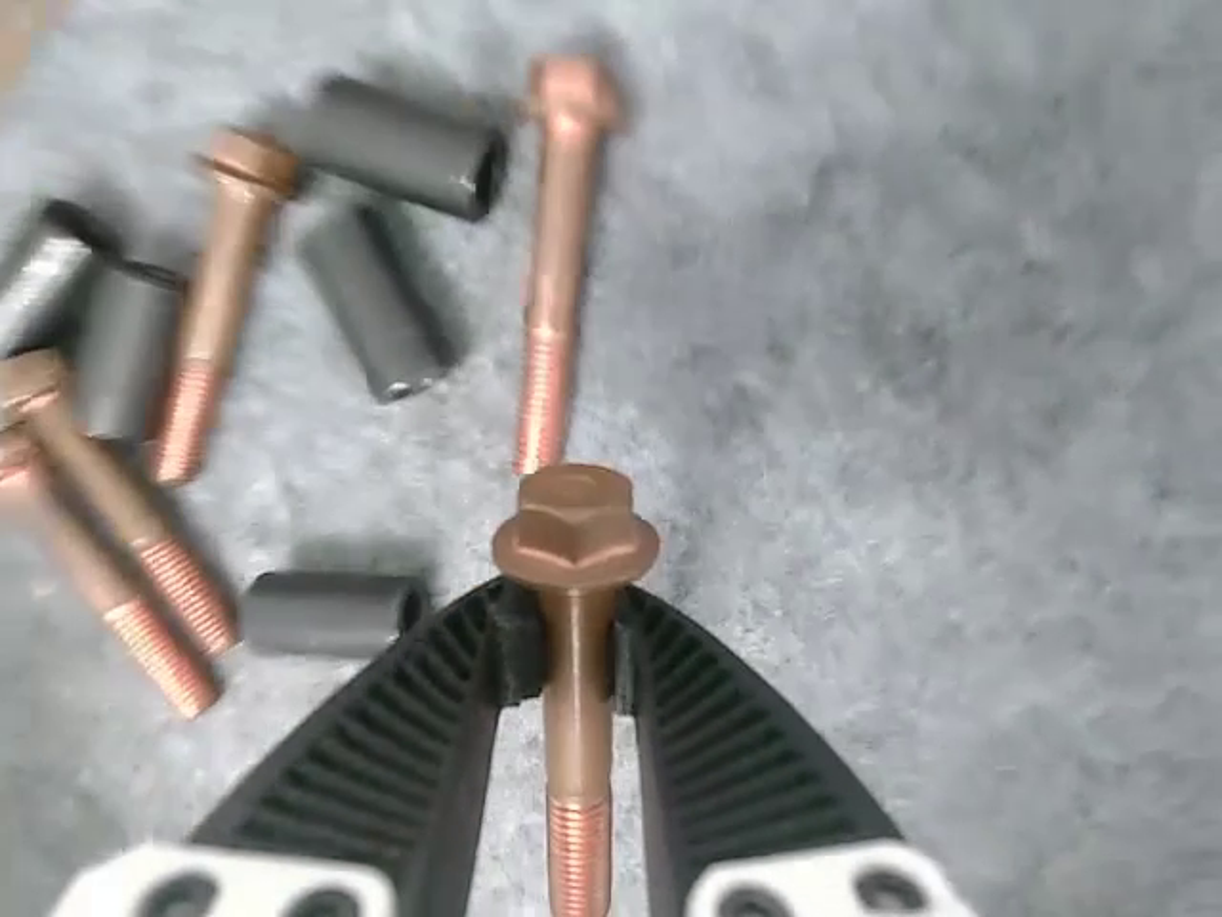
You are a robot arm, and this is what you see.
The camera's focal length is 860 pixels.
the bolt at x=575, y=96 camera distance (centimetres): 14.8
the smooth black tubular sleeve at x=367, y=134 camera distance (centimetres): 15.6
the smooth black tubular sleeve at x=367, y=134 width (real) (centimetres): 1.7
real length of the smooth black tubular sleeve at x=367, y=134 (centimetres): 3.7
